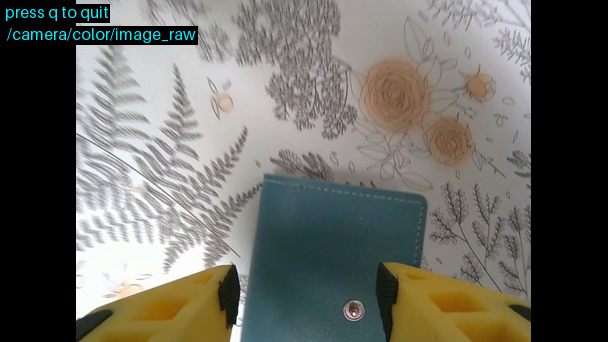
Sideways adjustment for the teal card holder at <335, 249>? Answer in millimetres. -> Right by 12 mm.
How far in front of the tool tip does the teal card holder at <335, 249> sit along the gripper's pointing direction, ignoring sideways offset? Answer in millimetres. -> Approximately 24 mm.
